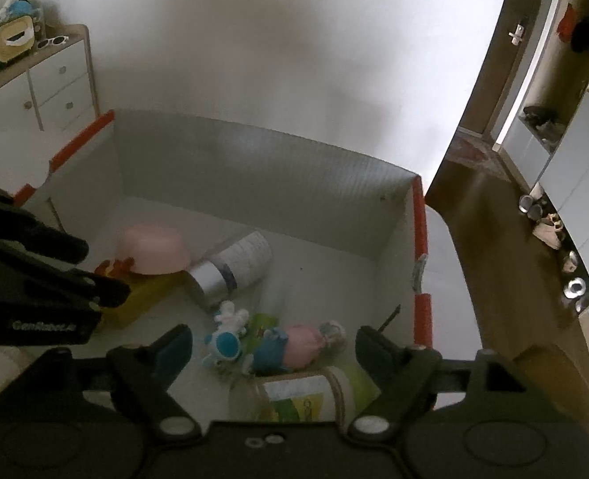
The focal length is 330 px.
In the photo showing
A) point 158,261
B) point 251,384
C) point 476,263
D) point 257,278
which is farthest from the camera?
point 476,263

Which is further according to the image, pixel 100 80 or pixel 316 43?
pixel 100 80

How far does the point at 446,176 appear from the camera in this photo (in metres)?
1.95

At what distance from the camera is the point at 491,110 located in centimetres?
233.8

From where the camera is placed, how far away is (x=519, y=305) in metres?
1.34

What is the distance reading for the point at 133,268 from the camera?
0.22 meters

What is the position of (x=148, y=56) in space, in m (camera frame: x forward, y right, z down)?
(0.901, -0.473, -0.617)

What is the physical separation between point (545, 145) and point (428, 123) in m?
1.61

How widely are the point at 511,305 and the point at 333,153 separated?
153.7 centimetres

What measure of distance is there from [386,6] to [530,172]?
6.424ft

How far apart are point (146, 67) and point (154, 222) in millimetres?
915

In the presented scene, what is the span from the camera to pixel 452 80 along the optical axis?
0.87 metres

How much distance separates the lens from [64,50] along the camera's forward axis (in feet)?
2.36

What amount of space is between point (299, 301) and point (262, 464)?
23.3 centimetres

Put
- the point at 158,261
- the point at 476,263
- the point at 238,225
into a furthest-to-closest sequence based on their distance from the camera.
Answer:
the point at 476,263, the point at 238,225, the point at 158,261

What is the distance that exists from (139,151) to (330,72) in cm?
81.1

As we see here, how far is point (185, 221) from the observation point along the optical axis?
31.8 cm

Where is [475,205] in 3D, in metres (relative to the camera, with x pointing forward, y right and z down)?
(1.817, 1.122, -0.219)

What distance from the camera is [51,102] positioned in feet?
2.48

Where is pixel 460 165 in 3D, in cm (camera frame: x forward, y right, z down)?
(209.6, 118.7, -52.9)

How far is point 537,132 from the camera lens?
190.5 cm

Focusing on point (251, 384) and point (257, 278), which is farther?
point (257, 278)

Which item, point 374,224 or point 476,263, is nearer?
point 374,224
